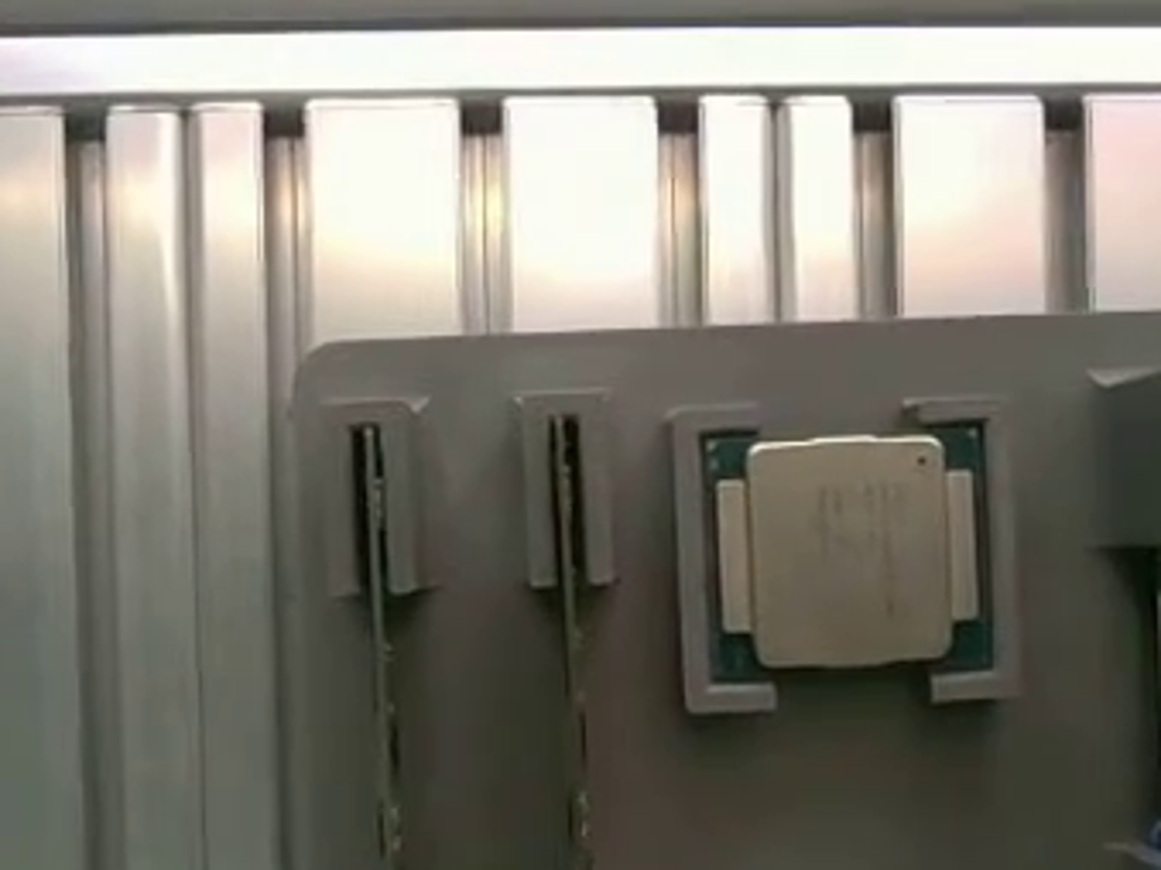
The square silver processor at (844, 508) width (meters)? Approximately 0.038m.
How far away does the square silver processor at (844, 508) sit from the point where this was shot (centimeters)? It's roughly 25.4cm from the lens.
